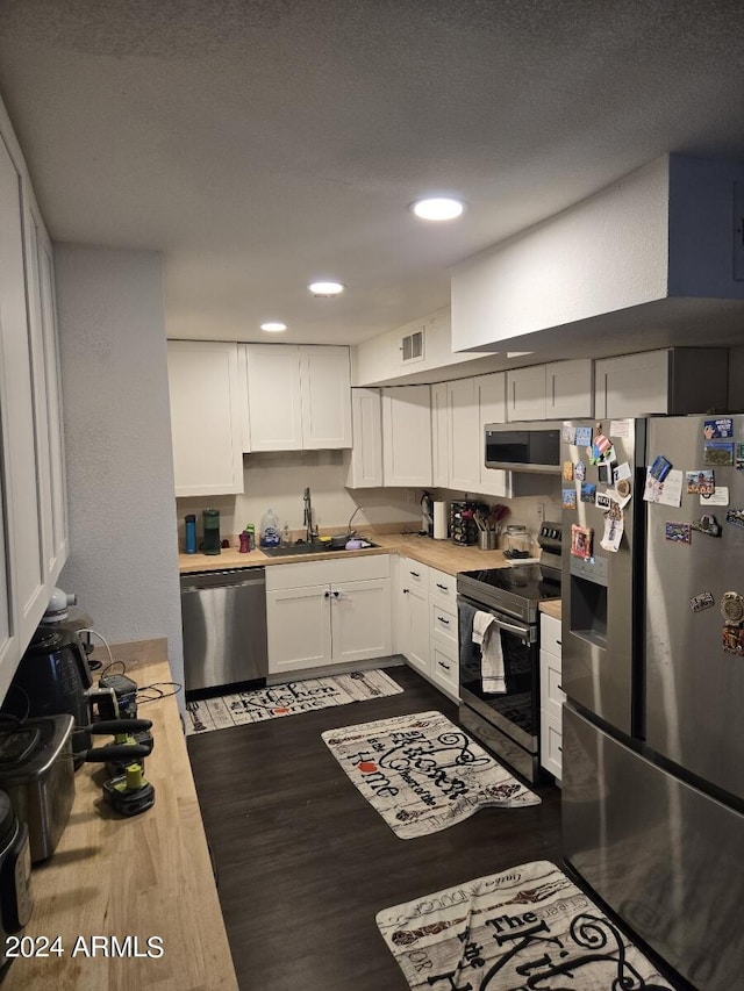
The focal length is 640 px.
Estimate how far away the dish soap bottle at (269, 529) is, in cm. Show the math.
Edge pixels: (269, 510), (269, 548)
Actual span ~ 28.4 cm
Span in the image = 548 - 510 = 38 px
Distance from the camera = focal length * actual span / span in the image = 640 * 28.4 / 38 = 478.3 cm
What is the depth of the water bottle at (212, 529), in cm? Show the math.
Edge pixels: (211, 508), (211, 555)
Actual span ~ 31.6 cm
Span in the image = 555 - 508 = 47 px
Distance from the camera = focal length * actual span / span in the image = 640 * 31.6 / 47 = 430.3 cm
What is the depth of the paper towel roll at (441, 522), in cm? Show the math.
Edge pixels: (440, 501), (440, 539)
Actual span ~ 28.6 cm
Span in the image = 539 - 501 = 38 px
Distance from the camera = focal length * actual span / span in the image = 640 * 28.6 / 38 = 481.7 cm
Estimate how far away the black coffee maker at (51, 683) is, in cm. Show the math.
Edge pixels: (42, 626), (42, 717)
Actual span ~ 23.6 cm
Span in the image = 717 - 626 = 91 px
Distance from the camera = focal length * actual span / span in the image = 640 * 23.6 / 91 = 166.0 cm
